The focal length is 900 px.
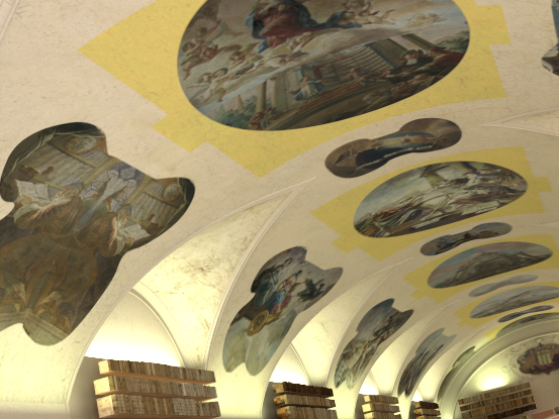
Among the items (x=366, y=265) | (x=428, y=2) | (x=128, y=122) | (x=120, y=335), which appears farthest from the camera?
(x=366, y=265)

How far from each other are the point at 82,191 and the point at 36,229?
0.78m

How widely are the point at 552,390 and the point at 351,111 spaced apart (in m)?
29.7

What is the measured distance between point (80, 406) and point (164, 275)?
3.53 m

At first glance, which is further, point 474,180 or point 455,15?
point 474,180

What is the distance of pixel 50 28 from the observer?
32.1ft

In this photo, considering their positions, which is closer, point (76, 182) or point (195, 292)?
point (76, 182)

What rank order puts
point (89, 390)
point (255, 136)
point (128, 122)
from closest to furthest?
1. point (128, 122)
2. point (255, 136)
3. point (89, 390)

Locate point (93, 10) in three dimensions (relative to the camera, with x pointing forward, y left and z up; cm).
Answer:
(983, 193, 208)

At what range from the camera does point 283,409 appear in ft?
70.3

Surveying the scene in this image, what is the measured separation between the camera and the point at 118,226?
44.6 ft

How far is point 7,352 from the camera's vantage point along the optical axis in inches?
499

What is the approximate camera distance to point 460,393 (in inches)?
1616

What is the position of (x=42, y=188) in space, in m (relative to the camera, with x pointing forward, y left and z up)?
(11.82, 2.99, 0.26)

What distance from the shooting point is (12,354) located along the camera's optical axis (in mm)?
12767

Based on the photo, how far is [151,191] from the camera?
1351 cm

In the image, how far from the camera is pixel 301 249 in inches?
737

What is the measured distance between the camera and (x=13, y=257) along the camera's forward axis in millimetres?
12169

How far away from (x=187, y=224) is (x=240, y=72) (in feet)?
12.3

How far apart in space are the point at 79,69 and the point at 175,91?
1.55 meters

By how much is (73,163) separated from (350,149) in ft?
17.2

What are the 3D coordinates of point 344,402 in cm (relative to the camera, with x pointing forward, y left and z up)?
(2727, -198, -595)

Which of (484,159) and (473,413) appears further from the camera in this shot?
(473,413)
